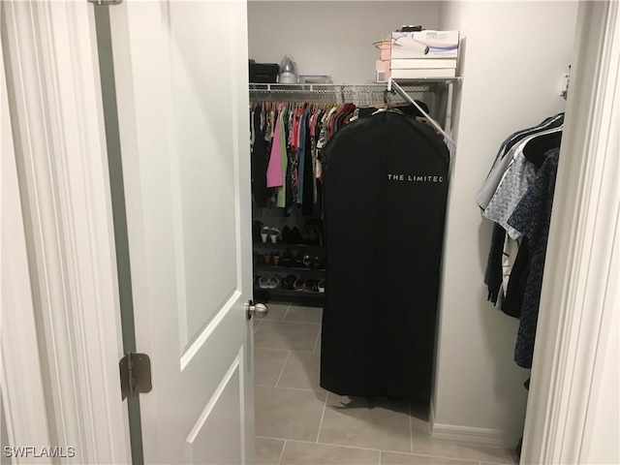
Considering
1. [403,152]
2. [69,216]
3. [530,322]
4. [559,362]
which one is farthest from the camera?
[403,152]

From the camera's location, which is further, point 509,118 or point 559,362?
point 509,118

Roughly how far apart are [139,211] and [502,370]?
6.56 ft

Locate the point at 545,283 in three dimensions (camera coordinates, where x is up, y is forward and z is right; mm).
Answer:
(-107, 1006, 496)

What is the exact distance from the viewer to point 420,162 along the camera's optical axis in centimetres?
224

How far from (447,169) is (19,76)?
1843 mm

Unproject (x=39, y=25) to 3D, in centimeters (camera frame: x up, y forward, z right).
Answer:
(31, 71, -40)

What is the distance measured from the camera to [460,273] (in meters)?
2.20

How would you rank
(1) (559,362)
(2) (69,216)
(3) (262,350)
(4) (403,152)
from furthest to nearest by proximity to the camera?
(3) (262,350), (4) (403,152), (1) (559,362), (2) (69,216)

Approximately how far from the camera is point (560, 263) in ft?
3.10

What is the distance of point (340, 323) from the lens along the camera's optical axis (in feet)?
8.20

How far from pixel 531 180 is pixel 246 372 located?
126cm

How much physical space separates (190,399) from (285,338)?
2.37m

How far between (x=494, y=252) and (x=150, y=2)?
1.67 m

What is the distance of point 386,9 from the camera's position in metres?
3.65

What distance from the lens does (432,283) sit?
2.35 metres

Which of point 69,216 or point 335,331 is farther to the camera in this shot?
point 335,331

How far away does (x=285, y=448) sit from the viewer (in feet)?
7.61

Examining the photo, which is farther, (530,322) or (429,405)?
(429,405)

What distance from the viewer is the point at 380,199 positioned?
233cm

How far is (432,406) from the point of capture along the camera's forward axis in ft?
8.11

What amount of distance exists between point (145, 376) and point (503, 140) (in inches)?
67.9

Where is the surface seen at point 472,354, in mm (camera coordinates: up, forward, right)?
(-580, 2283, 774)
